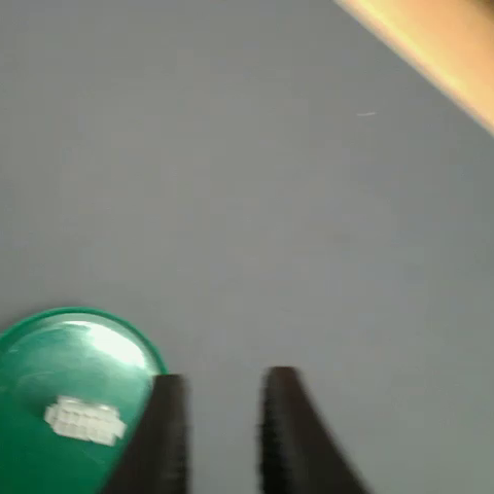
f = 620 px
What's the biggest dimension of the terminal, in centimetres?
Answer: around 3.3 cm
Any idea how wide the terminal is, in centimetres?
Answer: around 1.4 cm
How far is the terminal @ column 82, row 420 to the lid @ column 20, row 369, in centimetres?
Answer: around 3.5 cm
